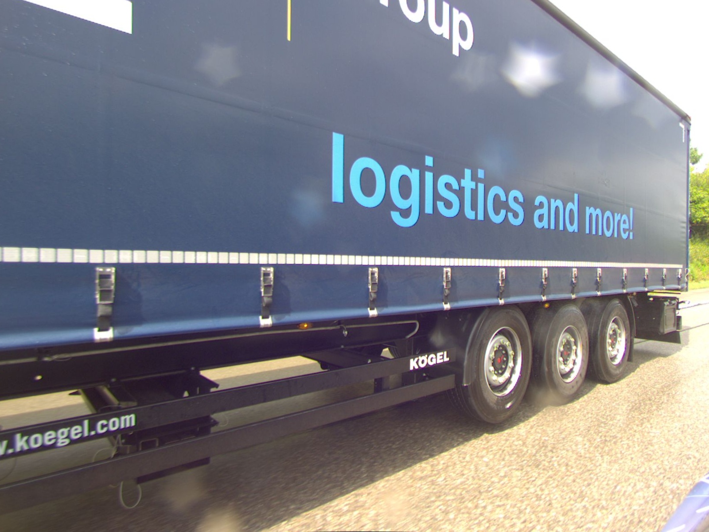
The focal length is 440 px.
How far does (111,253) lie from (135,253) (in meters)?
0.09

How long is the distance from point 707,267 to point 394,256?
172 ft

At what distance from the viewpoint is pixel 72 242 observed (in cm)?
171

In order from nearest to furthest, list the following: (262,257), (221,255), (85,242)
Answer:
(85,242), (221,255), (262,257)

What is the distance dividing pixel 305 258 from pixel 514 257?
2.15m

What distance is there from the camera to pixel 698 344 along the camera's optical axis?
792cm

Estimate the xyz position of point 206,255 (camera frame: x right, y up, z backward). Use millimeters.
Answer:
(-663, 47, -1984)

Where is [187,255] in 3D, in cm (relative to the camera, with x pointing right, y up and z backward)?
(-72, 5, -192)

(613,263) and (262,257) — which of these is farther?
(613,263)

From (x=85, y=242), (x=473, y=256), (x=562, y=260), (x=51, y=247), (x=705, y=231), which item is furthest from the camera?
(x=705, y=231)

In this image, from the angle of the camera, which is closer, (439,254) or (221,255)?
(221,255)

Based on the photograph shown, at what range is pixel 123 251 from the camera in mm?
1764

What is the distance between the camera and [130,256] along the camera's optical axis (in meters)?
1.82

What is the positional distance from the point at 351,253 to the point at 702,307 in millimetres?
16613

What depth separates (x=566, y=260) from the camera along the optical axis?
4.41 m

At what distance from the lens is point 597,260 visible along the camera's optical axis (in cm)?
486

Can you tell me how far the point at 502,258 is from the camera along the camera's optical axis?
360cm

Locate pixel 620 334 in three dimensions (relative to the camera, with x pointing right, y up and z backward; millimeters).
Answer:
(3429, -843, -5626)

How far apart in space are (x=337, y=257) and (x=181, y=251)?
0.85m

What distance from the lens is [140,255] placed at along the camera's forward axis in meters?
1.83

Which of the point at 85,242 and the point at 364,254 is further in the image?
the point at 364,254

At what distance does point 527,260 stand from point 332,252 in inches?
86.8

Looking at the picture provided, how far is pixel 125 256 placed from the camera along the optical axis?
5.96ft
